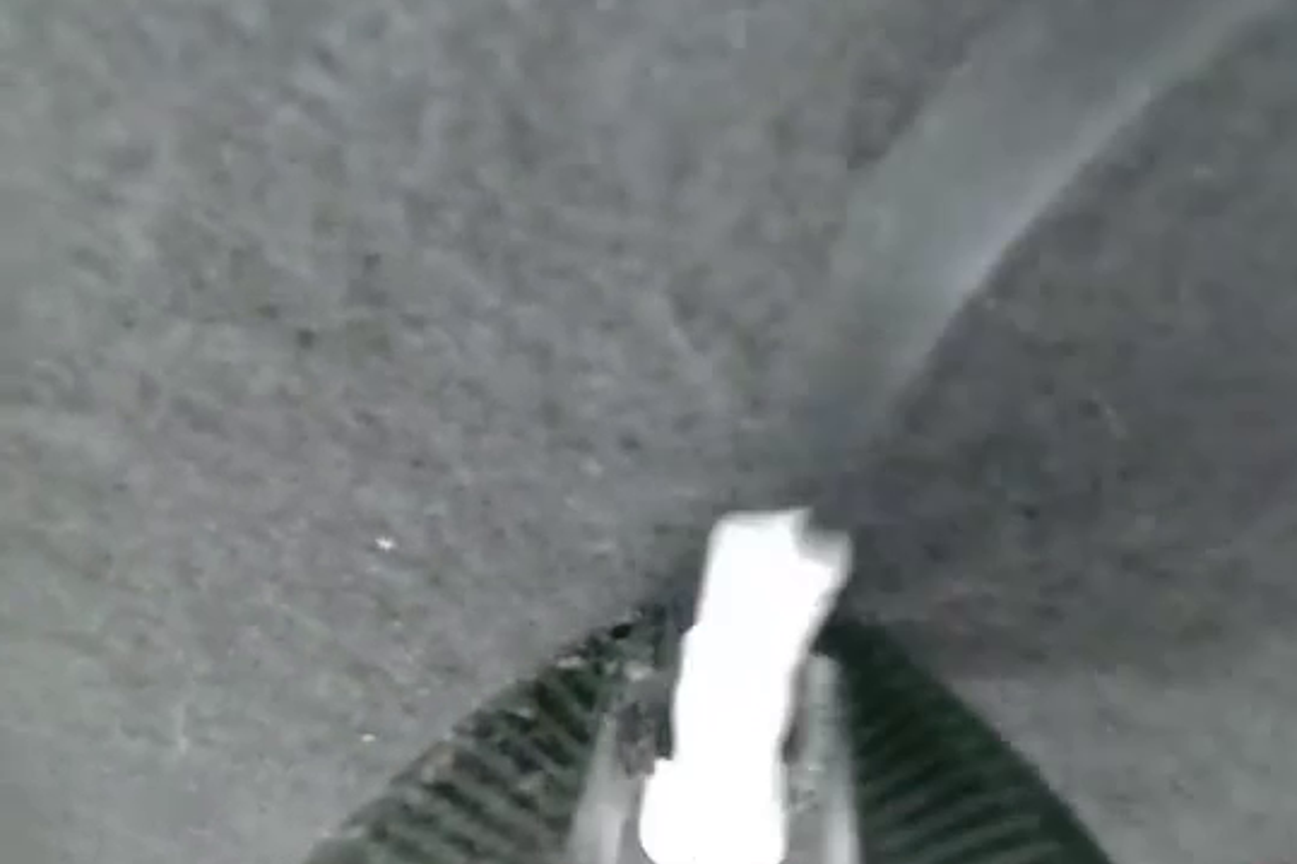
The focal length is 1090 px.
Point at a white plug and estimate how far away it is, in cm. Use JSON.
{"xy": [737, 706], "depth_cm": 11.4}
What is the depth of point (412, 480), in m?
0.112
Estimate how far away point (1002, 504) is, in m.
0.101
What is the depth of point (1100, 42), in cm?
7.1
